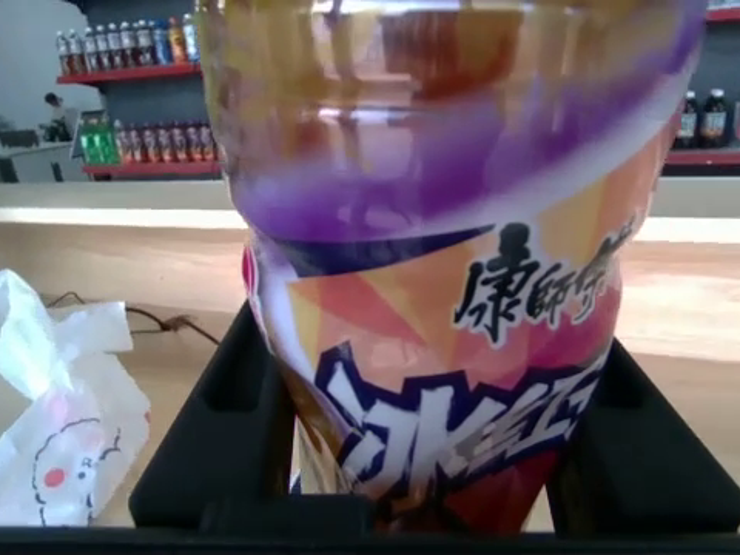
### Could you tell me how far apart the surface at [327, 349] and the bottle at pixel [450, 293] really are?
2.0cm

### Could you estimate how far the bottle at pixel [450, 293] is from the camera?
6.3cm

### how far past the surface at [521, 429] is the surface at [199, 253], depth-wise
58.4cm

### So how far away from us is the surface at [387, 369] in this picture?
6.9cm

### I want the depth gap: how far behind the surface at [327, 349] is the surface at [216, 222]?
44.5cm

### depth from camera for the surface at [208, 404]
8.3cm

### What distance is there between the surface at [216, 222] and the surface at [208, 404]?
45.8cm

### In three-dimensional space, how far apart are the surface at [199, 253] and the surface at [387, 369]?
63.3cm

